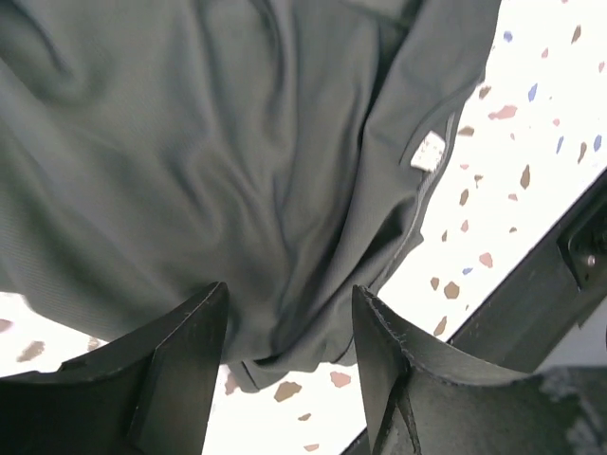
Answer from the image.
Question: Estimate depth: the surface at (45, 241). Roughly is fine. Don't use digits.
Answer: fourteen centimetres

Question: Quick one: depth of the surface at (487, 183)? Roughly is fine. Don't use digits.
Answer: twenty-eight centimetres

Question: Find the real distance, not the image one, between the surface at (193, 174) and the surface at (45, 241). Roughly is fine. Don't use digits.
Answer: six centimetres

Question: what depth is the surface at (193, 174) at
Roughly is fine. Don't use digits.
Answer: fifteen centimetres

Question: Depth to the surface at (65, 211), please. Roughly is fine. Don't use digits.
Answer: fourteen centimetres

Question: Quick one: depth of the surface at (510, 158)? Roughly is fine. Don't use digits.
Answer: twenty-nine centimetres

